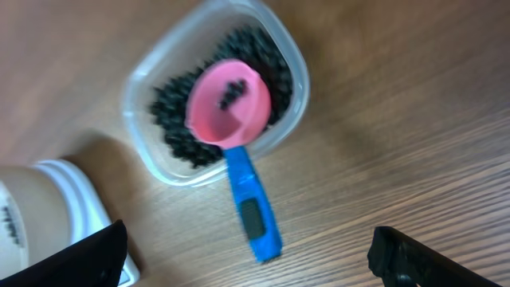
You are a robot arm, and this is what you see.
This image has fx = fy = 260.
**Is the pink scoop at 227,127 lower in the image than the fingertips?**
no

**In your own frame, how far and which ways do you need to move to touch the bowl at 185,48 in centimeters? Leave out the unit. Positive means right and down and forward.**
(-5.8, -5.3, 16.2)

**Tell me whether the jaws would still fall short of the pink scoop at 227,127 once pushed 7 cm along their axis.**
yes

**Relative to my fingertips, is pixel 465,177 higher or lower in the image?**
higher

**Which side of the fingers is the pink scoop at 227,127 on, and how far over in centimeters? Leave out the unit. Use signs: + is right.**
-2.4

